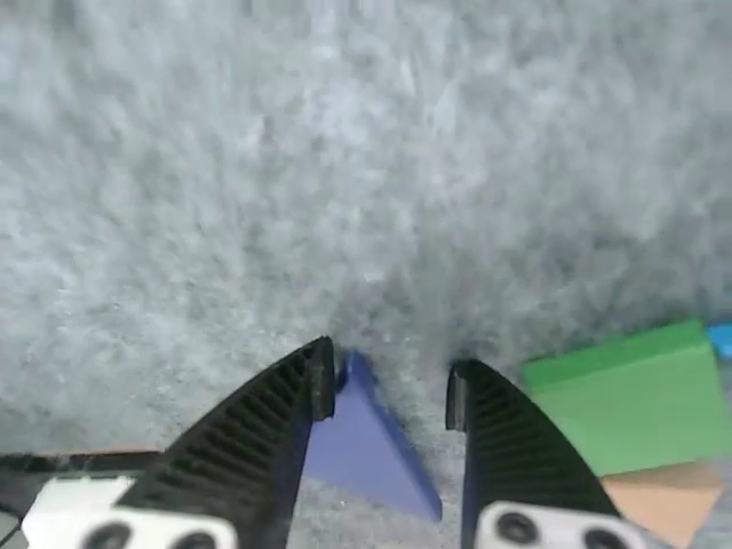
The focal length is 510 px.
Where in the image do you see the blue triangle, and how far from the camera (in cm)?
(366,451), 14.5 cm

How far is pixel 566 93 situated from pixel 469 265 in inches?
1.50

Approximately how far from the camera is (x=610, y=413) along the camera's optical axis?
0.386 feet

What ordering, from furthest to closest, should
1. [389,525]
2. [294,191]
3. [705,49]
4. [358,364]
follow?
[389,525] > [358,364] > [294,191] > [705,49]

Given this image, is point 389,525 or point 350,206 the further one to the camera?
point 389,525

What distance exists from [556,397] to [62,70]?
0.12 m

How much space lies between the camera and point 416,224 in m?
0.10

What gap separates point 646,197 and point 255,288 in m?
0.08

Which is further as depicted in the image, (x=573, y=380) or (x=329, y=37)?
(x=573, y=380)

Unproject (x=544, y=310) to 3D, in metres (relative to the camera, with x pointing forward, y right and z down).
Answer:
(0.112, 0.036, 0.008)

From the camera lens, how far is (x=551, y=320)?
113mm

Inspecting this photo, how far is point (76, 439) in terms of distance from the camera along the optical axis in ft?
0.54

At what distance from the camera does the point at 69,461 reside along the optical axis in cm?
17.7

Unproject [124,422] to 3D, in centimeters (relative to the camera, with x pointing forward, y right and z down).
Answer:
(15.5, -7.5, 4.4)

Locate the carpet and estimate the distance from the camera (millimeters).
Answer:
(342, 137), 92 millimeters

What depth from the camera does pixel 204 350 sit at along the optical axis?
13.2 centimetres

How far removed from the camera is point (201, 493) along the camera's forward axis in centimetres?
8.2

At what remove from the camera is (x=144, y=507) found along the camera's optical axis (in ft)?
0.26

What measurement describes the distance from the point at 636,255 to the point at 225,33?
0.277 ft
